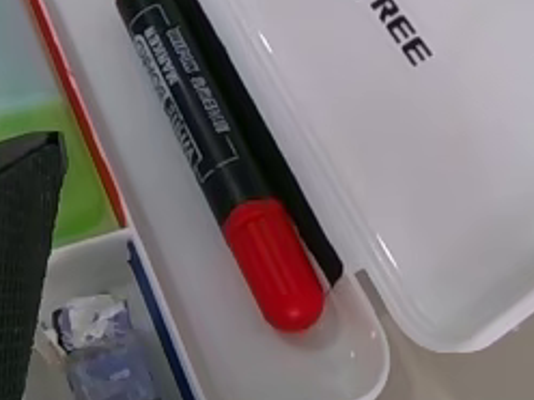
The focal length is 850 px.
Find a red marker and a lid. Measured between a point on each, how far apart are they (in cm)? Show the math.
Red marker: at (263, 239), depth ≈ 21.8 cm
Lid: at (451, 87), depth ≈ 22.2 cm
Offset across the image ≈ 6.2 cm
Depth offset = 22.2 - 21.8 = 0.4 cm
Straight-line distance = √(offset across the image² + depth offset²) = √(6.2² + 0.4²) = 6.2 cm
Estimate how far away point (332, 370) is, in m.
0.22
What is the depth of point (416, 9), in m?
0.23
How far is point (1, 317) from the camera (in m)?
0.08
